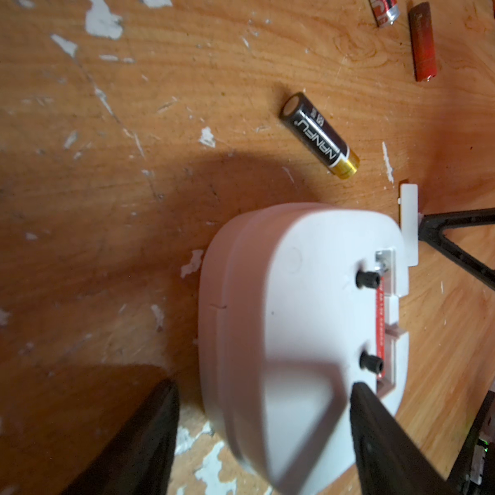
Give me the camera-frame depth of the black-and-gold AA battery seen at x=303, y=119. 122 mm
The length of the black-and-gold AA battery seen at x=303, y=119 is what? 49 mm
